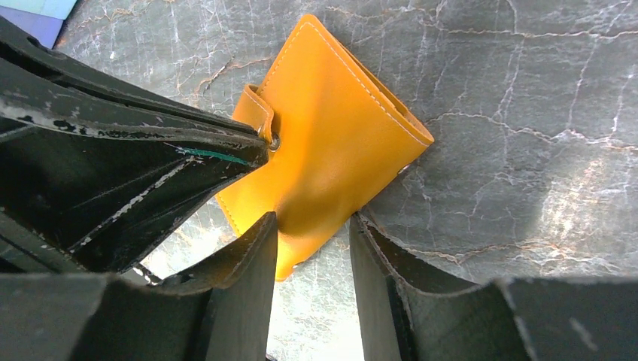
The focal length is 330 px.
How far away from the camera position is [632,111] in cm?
9.7

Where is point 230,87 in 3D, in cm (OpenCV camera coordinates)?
(-4.9, -5.3, 18.4)

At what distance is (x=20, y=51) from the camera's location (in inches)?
3.25

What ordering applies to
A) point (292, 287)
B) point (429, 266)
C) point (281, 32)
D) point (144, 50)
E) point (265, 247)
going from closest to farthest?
point (429, 266) < point (265, 247) < point (281, 32) < point (292, 287) < point (144, 50)

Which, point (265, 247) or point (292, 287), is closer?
point (265, 247)

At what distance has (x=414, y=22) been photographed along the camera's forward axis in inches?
5.00

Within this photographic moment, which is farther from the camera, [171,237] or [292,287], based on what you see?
[171,237]

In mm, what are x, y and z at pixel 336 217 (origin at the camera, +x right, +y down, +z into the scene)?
(8, 16, 141)

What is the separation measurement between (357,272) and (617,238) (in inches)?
3.30

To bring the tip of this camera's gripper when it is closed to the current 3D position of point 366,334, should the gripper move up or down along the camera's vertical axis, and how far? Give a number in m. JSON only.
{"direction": "down", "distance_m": 0.029}

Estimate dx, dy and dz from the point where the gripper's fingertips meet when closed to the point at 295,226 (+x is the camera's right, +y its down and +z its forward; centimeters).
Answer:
(-0.9, 0.4, 0.1)

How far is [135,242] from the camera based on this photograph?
0.12 m

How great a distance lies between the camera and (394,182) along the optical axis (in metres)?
0.14

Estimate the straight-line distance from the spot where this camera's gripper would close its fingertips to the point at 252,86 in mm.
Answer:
70

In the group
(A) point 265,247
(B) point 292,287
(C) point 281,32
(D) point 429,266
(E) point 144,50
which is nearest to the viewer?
(D) point 429,266

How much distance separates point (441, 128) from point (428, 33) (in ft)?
0.12

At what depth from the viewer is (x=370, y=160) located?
0.13 meters

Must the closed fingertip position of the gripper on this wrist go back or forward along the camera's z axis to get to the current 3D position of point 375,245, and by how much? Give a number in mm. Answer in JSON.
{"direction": "back", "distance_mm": 48}

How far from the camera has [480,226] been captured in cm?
12.4

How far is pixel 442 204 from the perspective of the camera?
0.13m

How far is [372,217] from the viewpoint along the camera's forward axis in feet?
0.49

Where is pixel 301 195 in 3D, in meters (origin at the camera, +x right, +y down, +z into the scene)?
(-0.007, 0.006, 0.144)

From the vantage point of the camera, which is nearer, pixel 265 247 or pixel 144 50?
pixel 265 247

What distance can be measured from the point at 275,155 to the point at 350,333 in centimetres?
9.7

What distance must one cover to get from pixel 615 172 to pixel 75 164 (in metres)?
0.16

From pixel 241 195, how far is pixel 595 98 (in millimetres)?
147

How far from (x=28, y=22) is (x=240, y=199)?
258 millimetres
